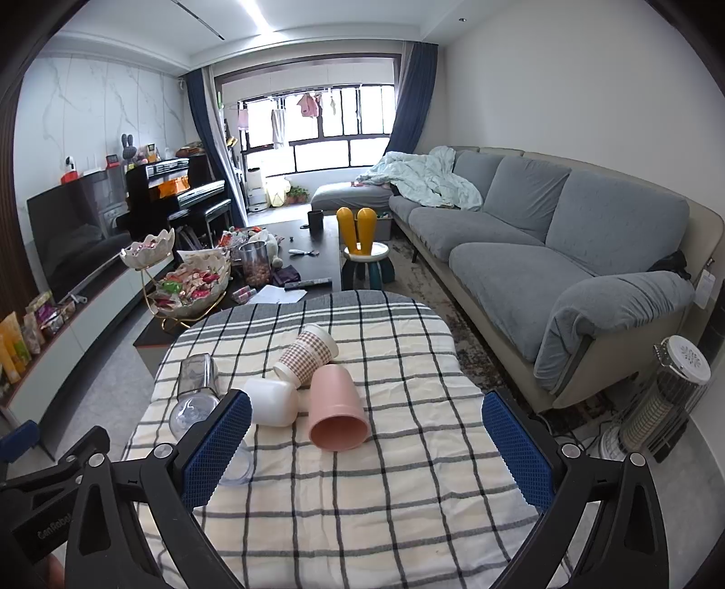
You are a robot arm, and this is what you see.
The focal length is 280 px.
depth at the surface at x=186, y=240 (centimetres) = 202.8
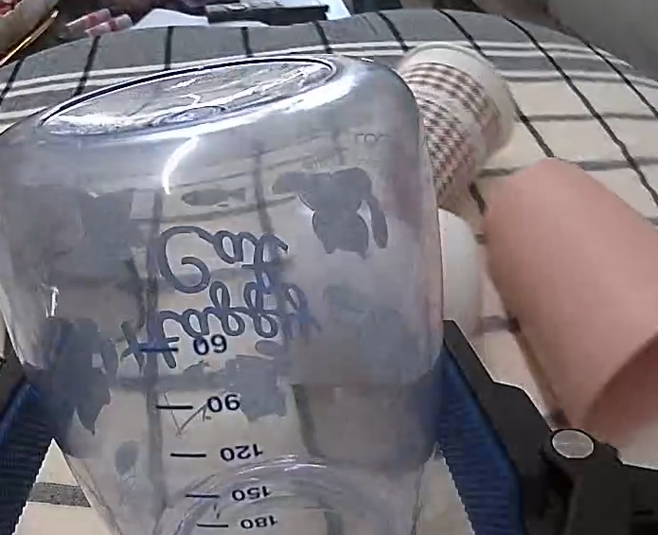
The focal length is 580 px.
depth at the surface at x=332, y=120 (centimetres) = 7.7
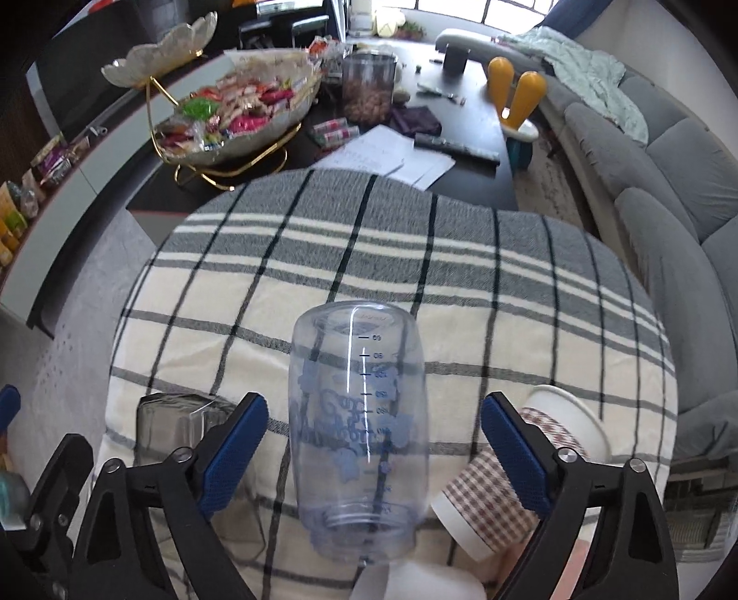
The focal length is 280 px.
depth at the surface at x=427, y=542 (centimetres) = 13.4
